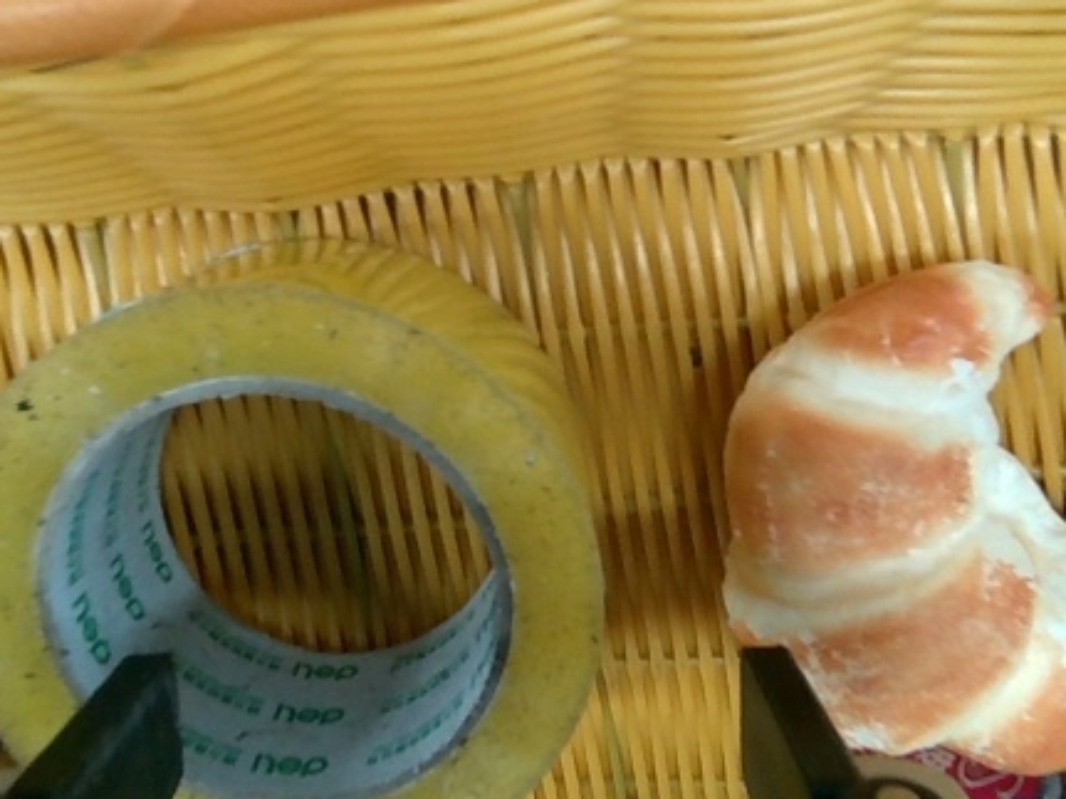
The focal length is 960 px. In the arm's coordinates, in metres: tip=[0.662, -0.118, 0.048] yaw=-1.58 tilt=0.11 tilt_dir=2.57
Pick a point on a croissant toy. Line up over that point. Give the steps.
Croissant toy: pixel (916, 510)
Where the gripper would land: (467, 635)
Gap right in the picture ≈ 0.077 m
Gap up in the picture ≈ 0.027 m
Picture right, in the arm's axes = (cos(yaw), sin(yaw)) = (cos(-1.58), sin(-1.58)) = (-0.009, -1.000)
Picture up, in the arm's axes = (-sin(yaw), cos(yaw)) = (1.000, -0.009)
Move = gap right × picture right + gap up × picture up = 0.077 × (-0.009, -1.000) + 0.027 × (1.000, -0.009) = (0.026, -0.077) m
Target = tip + move = (0.662, -0.118) + (0.026, -0.077) = (0.688, -0.195) m
Distance to move = √(0.026² + (-0.077)²) = 0.081 m
Lined up already (within 0.02 m)? 0.081 ≥ 0.02, so no
